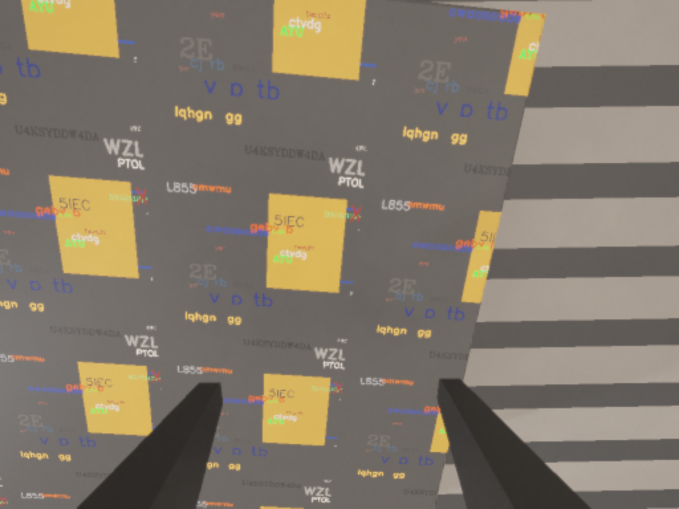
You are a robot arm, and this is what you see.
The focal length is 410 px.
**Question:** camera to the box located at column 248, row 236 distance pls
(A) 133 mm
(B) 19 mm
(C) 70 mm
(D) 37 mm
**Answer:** (A) 133 mm

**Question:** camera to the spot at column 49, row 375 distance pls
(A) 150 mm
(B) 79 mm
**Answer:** (A) 150 mm

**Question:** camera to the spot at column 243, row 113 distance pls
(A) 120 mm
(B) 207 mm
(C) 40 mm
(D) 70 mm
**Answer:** (A) 120 mm

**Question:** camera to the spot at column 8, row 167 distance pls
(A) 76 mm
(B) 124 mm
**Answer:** (B) 124 mm

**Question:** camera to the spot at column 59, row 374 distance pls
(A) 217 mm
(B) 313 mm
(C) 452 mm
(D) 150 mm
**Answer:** (D) 150 mm

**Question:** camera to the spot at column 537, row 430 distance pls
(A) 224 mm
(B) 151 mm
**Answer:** (A) 224 mm

